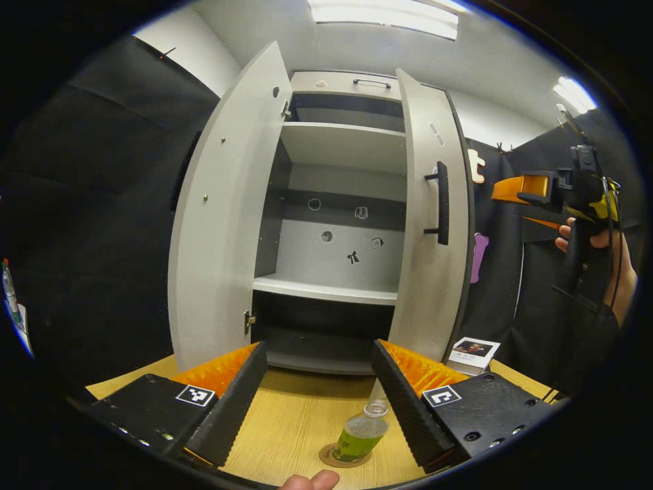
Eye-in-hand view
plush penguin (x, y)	Not found
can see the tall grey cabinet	Yes
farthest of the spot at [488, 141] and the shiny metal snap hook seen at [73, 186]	Not visible
